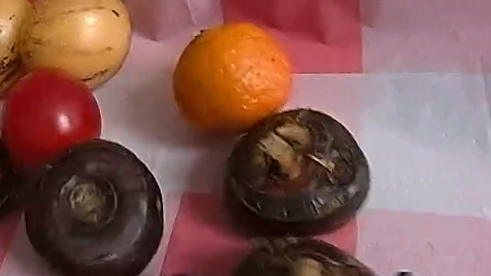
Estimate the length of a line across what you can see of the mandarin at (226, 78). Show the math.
True size: about 3.8 cm
Opposite edges: (177, 106), (283, 47)
Size in the image = sqrt((283 - 177)^2 + (106 - 47)^2) = 121 px
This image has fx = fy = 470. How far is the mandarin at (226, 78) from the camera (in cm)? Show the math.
Depth = focal length * true size / size in the image = 470 * 3.8 / 121 = 14.8 cm
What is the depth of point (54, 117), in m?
0.138
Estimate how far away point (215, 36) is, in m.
0.143
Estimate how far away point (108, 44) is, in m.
0.163
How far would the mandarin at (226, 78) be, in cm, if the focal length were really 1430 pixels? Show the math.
Depth = focal length * true size / size in the image = 1430 * 3.8 / 121 = 44.9 cm
